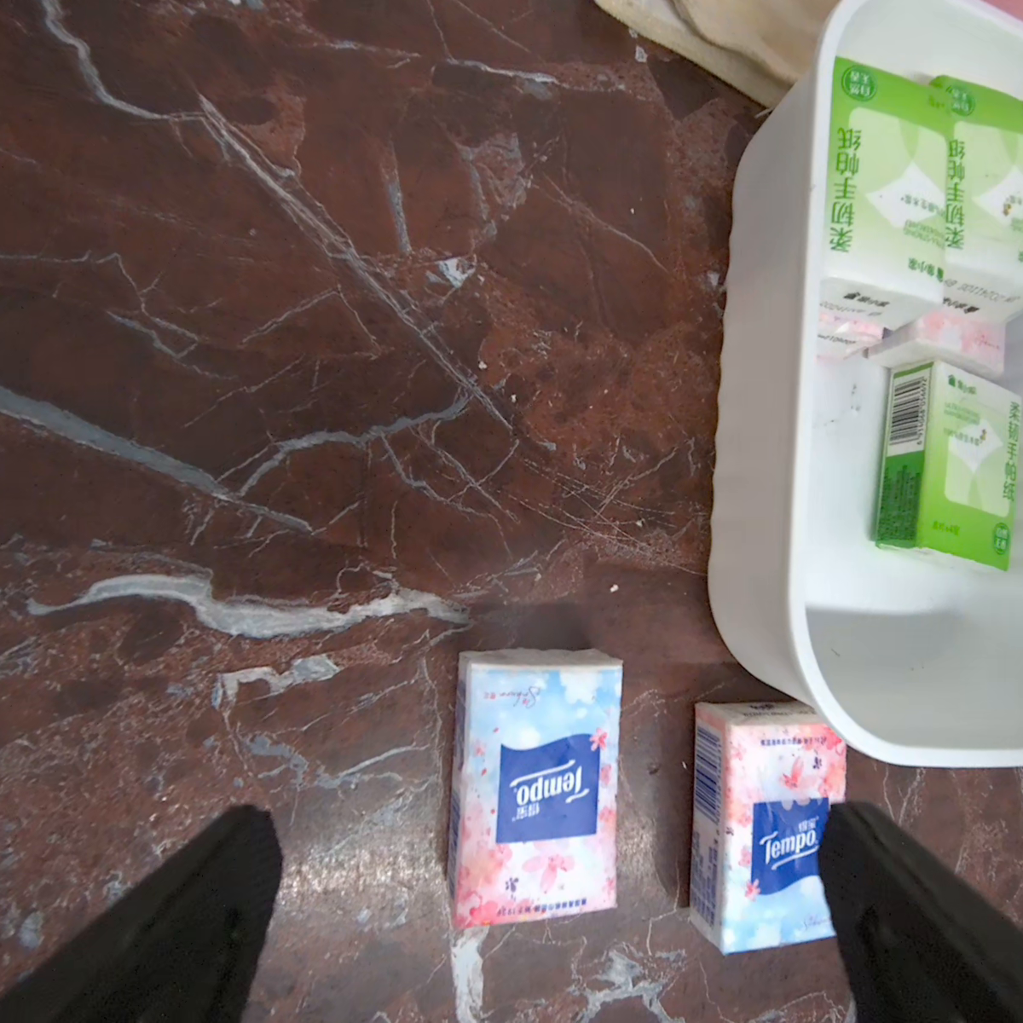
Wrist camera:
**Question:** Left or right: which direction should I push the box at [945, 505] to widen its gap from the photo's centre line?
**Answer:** right

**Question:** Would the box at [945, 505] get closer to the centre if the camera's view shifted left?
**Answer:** no

